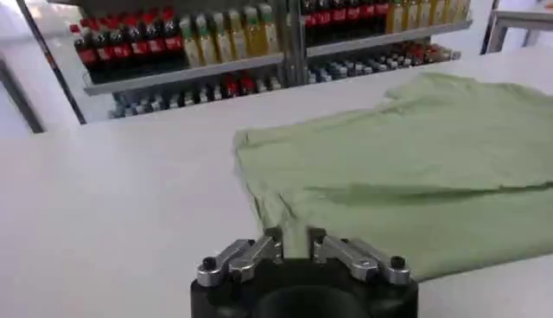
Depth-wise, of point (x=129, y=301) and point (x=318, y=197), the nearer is point (x=129, y=301).
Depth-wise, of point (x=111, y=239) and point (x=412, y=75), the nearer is point (x=111, y=239).
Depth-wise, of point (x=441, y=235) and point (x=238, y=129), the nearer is point (x=441, y=235).
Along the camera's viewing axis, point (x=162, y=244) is 12in out.
